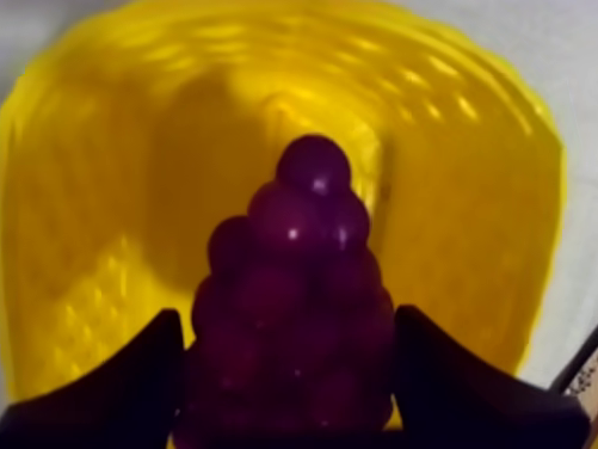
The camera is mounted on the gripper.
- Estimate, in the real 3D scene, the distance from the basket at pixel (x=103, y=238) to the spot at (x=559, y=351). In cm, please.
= 29.7
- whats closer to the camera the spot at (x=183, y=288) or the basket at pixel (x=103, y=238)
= basket at pixel (x=103, y=238)
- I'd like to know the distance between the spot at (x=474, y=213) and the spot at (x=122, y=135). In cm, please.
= 16.2
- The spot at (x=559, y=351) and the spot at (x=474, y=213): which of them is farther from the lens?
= spot at (x=559, y=351)
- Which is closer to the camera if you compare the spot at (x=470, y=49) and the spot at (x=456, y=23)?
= spot at (x=470, y=49)
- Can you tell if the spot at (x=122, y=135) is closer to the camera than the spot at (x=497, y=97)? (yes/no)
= No.
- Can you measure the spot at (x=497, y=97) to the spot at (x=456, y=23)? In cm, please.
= 11.1
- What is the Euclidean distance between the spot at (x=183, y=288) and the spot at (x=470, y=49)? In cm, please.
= 19.3
